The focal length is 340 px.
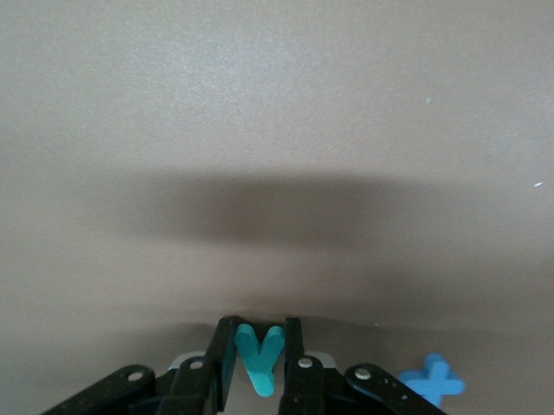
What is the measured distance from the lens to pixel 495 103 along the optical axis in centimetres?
13.9

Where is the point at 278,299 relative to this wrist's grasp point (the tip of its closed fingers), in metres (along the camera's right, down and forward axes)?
(0.010, -0.022, -0.010)

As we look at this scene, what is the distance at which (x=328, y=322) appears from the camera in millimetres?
157

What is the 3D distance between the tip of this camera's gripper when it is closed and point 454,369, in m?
0.098

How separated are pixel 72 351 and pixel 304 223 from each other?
4.90 inches

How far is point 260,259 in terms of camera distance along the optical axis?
150 millimetres

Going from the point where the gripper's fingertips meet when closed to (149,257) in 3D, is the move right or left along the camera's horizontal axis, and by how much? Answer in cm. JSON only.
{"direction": "left", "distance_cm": 4.7}

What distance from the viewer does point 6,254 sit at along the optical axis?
0.146m

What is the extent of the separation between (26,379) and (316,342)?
139mm

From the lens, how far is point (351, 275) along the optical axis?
0.153m

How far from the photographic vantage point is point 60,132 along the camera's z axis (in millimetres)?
136

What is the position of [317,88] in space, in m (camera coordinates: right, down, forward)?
(0.015, -0.050, 0.136)

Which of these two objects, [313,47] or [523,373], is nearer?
[313,47]

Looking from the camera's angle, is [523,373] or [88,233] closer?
[88,233]

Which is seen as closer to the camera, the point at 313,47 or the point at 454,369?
the point at 313,47

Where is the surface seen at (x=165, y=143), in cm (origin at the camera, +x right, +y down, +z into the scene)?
(-4.7, -2.8, 13.9)

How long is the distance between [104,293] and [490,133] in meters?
0.183

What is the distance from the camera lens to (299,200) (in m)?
0.145

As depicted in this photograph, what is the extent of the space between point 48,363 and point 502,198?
222 millimetres

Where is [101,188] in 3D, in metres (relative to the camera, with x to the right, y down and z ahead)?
(-0.076, -0.010, 0.142)

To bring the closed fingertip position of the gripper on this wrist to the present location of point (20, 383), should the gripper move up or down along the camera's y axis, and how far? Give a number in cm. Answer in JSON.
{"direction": "down", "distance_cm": 2.0}

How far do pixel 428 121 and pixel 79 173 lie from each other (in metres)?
0.148

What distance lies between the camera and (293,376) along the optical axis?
0.110m

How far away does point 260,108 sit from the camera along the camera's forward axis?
137 mm

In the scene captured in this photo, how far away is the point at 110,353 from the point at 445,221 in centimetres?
16.6
